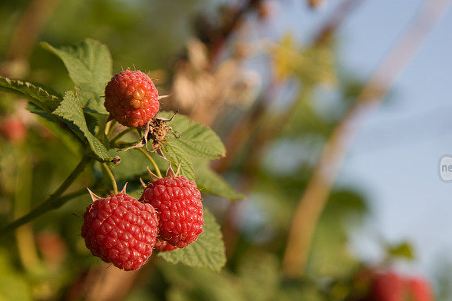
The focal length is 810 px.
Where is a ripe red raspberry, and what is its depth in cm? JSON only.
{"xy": [176, 208], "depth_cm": 19.8}
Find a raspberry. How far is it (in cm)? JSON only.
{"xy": [120, 230], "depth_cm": 19.4}
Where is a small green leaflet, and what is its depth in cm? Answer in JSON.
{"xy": [87, 69], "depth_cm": 22.5}
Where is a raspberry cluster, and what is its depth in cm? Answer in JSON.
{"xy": [387, 300], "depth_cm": 39.3}
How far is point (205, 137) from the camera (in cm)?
22.2
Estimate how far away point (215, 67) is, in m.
0.355
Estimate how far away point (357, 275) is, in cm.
42.1
